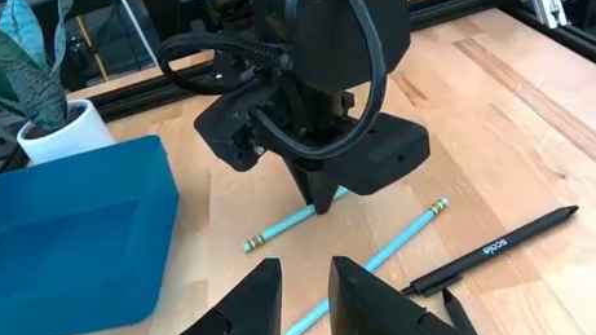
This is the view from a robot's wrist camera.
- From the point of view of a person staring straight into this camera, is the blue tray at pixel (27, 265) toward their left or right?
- right
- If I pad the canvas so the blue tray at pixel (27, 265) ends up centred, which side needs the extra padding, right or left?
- left
